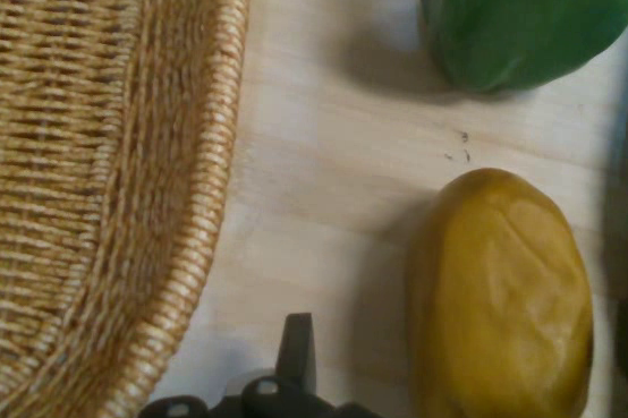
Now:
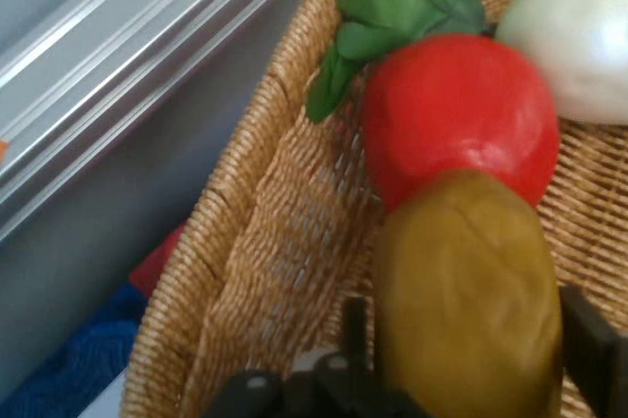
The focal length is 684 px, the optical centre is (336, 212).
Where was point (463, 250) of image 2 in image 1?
moved
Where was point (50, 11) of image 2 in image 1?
out of view
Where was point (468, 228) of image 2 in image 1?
moved
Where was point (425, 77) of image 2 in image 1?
out of view
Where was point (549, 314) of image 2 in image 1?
moved
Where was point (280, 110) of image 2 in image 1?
out of view
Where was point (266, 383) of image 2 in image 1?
on the gripper
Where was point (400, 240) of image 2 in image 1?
moved
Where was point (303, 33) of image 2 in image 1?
out of view
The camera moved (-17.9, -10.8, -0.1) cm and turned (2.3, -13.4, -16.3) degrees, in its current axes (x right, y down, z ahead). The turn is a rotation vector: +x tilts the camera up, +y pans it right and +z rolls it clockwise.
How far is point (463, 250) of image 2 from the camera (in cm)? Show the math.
Match in image 1: it moved, so can't triangulate
Depth by eye: about 15.7 cm
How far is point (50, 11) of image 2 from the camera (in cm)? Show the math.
Match in image 1: out of view, so can't triangulate
Depth by eye: about 35.7 cm
